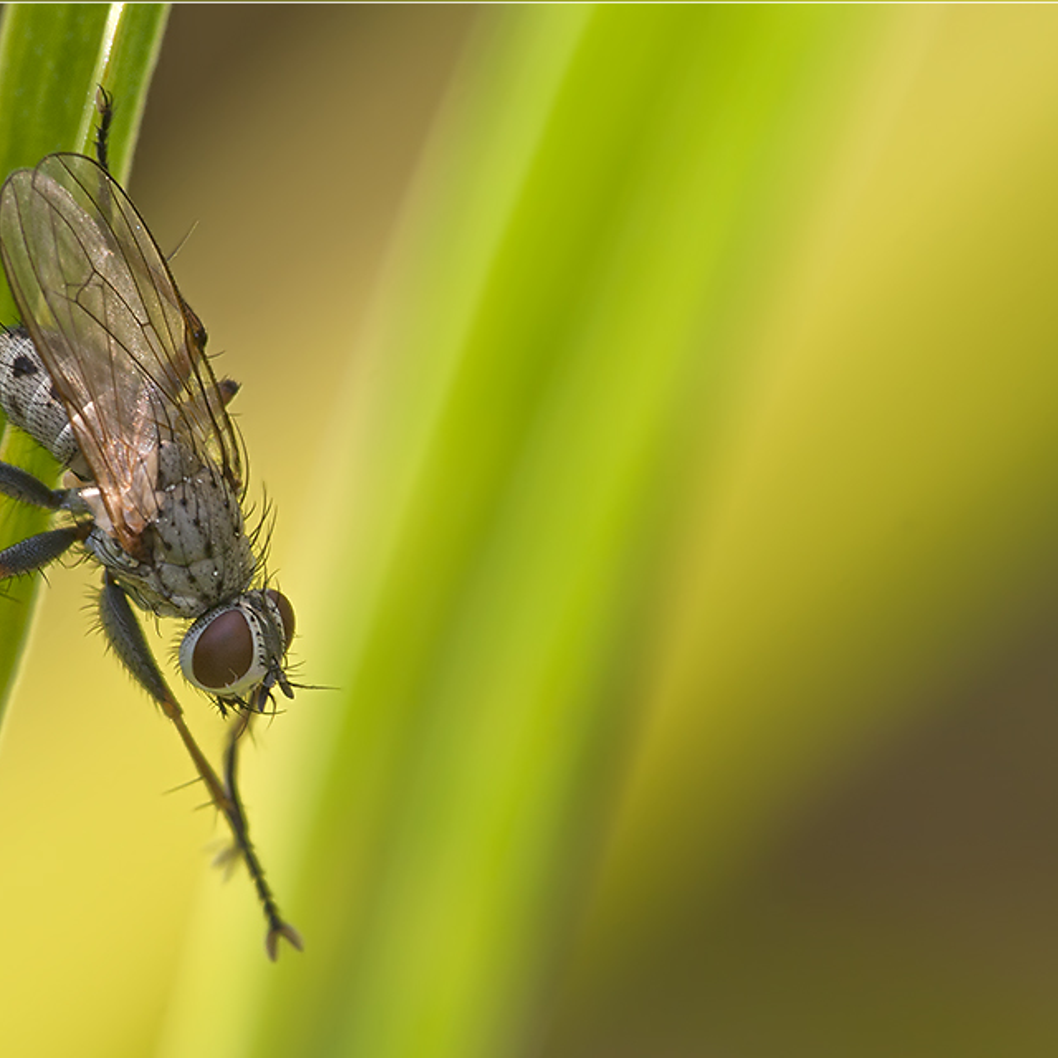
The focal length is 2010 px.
Prompt: How far off is the fly from whoever took this picture?
Response: I'd say 0.027 metres.

